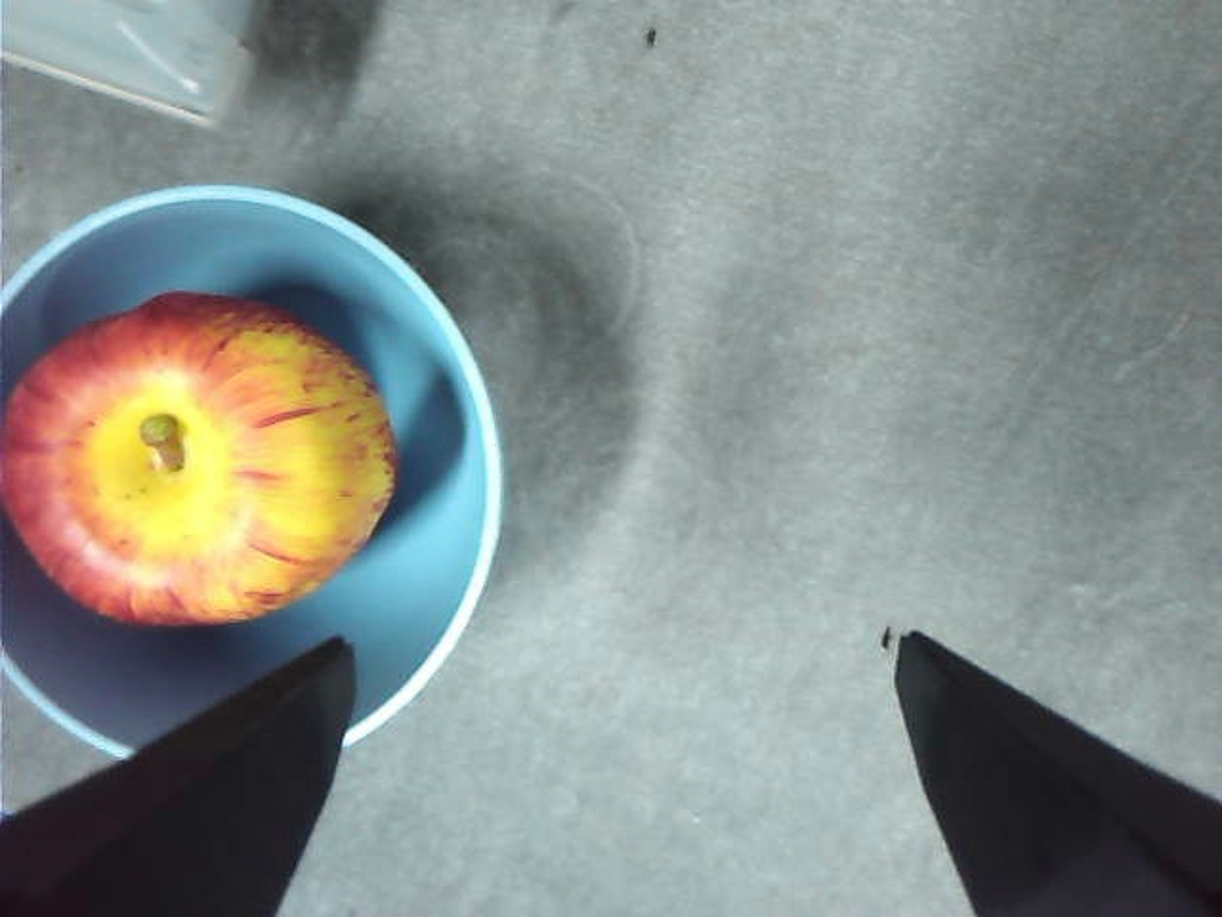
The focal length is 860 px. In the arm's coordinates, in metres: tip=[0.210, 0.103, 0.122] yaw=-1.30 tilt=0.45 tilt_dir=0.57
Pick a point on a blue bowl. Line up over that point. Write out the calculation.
Blue bowl: at (117, 682)
Spot straight below the gripper: (682, 592)
Gap right in the picture ≈ -0.119 m
Gap up in the picture ≈ -0.018 m
Picture right, in the arm's axes = (cos(yaw), sin(yaw)) = (cos(-1.30), sin(-1.30)) = (0.267, -0.964)
Picture up, in the arm's axes = (-sin(yaw), cos(yaw)) = (0.964, 0.267)
Move = gap right × picture right + gap up × picture up = -0.119 × (0.267, -0.964) + (-0.018) × (0.964, 0.267) = (-0.049, 0.110) m
Target = tip + move = (0.210, 0.103) + (-0.049, 0.110) = (0.161, 0.213) m
Length of the move = √((-0.049)² + 0.110²) = 0.120 m
Lined up before the move (within 0.02 m)? 0.120 ≥ 0.02, so no
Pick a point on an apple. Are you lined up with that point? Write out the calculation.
Apple: at (197, 459)
Spot straight below the gripper: (682, 592)
Gap right in the picture ≈ -0.091 m
Gap up in the picture ≈ 0.030 m
Picture right, in the arm's axes = (cos(yaw), sin(yaw)) = (cos(-1.30), sin(-1.30)) = (0.267, -0.964)
Picture up, in the arm's axes = (-sin(yaw), cos(yaw)) = (0.964, 0.267)
Move = gap right × picture right + gap up × picture up = -0.091 × (0.267, -0.964) + 0.030 × (0.964, 0.267) = (0.005, 0.096) m
Target = tip + move = (0.210, 0.103) + (0.005, 0.096) = (0.215, 0.199) m
Length of the move = √(0.005² + 0.096²) = 0.096 m
Lined up (within 0.02 m)? 0.096 ≥ 0.02, so no
